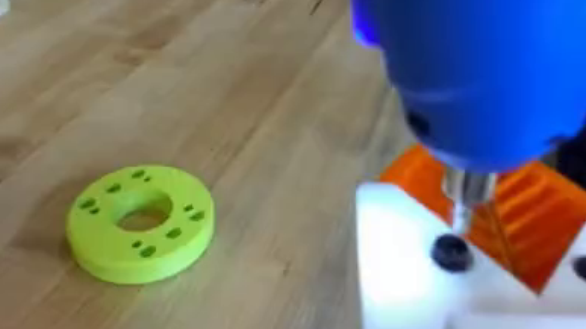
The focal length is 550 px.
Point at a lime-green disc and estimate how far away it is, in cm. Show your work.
Position in the image: (124, 255)
Opposite edges: (67, 224), (212, 224)
Size in the image = 212 - 67 = 145 px
True size ≈ 8.7 cm
Depth = focal length * true size / size in the image = 550 * 8.7 / 145 = 33.0 cm
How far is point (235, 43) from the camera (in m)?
0.57
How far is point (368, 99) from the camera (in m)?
0.51
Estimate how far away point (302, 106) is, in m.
0.49
